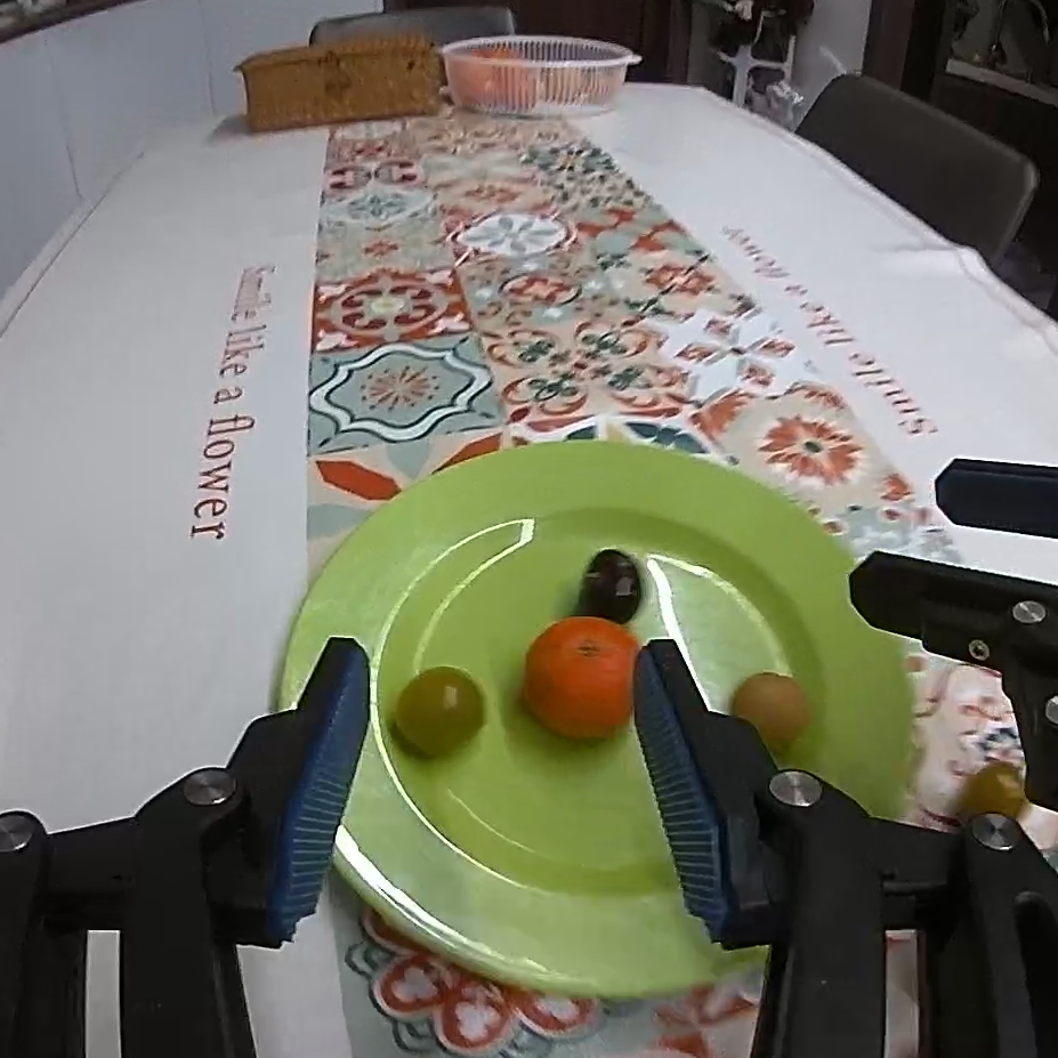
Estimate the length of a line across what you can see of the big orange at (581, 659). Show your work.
Real size ~ 3.9 cm
Edge pixels: (573, 737), (586, 617)
Apparent size = sqrt((586 - 573)**2 + (737 - 617)**2) = 121 px
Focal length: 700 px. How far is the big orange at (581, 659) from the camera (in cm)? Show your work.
Distance = focal length * real size / apparent size = 700 * 3.9 / 121 = 22.6 cm
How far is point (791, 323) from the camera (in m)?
0.428
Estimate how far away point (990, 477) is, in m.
0.153
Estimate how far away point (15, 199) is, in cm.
119.9
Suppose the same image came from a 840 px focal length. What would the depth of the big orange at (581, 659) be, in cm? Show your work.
Distance = focal length * real size / apparent size = 840 * 3.9 / 121 = 27.1 cm
